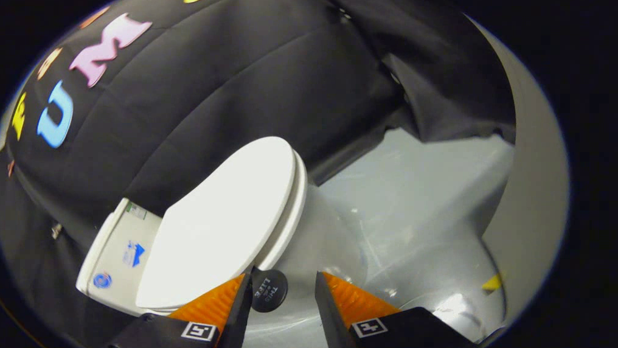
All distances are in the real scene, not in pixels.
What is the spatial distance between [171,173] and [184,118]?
0.859 ft

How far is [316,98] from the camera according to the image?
725mm

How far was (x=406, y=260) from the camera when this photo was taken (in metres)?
0.444

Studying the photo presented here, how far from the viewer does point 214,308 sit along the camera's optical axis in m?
0.075

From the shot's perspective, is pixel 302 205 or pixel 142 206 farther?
pixel 142 206

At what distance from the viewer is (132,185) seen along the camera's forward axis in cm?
59.6

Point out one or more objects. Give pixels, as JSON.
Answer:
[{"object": "bowl", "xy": [323, 244]}, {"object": "toilet lid", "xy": [220, 229]}]

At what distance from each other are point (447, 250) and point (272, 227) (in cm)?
49.1

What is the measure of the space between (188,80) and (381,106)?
803mm

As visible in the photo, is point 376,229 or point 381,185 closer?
point 376,229

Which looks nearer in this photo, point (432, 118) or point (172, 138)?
point (172, 138)

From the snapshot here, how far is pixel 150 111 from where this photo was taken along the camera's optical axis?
51.1 centimetres

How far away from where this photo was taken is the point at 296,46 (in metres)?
0.584

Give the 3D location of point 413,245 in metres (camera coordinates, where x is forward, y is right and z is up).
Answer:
(0.467, 0.298, -0.214)

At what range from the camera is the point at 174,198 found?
2.319ft

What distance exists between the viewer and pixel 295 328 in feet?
1.289

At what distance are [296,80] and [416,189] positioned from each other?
1.991ft

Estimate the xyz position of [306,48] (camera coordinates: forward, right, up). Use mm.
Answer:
(601, 13, 535)
